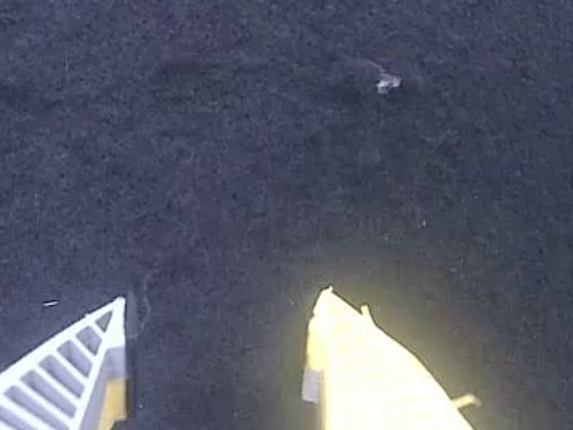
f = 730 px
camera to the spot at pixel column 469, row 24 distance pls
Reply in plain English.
Maybe 25.3 centimetres.
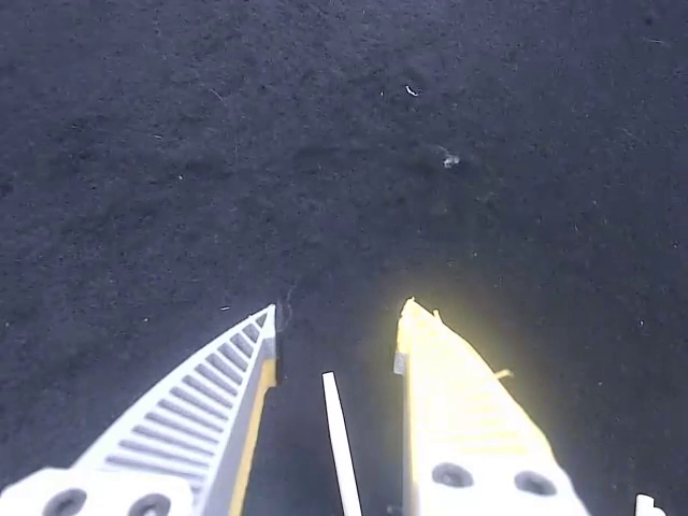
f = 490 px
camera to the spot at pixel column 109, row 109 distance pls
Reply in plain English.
Maybe 19.1 centimetres.
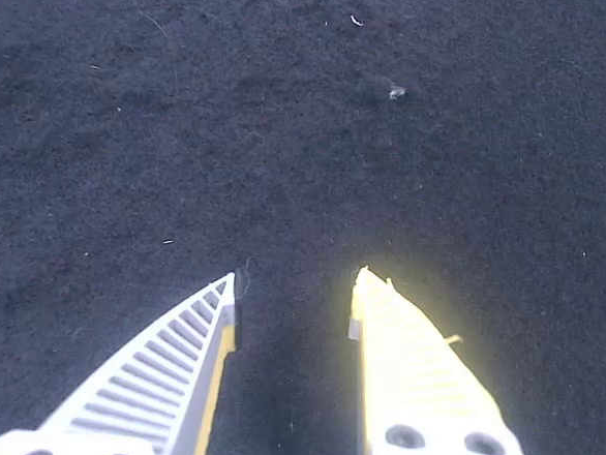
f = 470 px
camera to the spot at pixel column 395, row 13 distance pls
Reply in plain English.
Maybe 23.0 centimetres.
